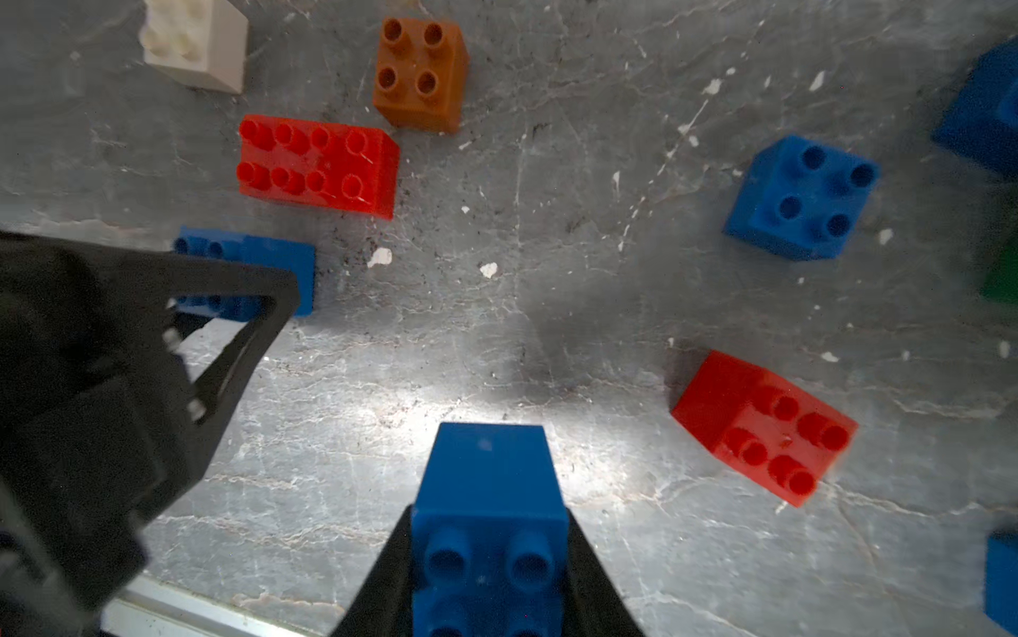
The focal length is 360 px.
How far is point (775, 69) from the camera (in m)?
0.139
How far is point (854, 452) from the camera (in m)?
0.147
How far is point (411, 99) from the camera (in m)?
0.142
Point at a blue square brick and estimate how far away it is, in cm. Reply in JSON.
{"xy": [489, 518], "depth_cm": 7.0}
